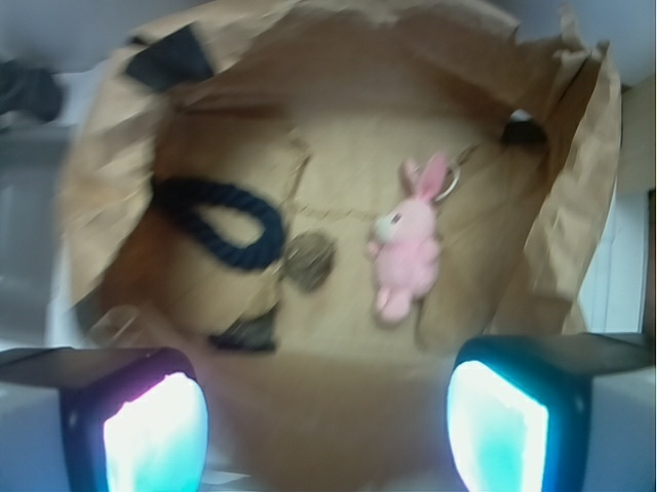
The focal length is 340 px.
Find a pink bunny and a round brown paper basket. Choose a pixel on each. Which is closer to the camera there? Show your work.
Pink bunny: at (406, 246), depth ~ 21.2 cm
Round brown paper basket: at (575, 205), depth ~ 13.6 cm
Comparison: 13.6 < 21.2
Closer: round brown paper basket
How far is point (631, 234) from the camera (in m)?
0.238
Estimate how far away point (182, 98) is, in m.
0.224
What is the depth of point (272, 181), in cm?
24.1
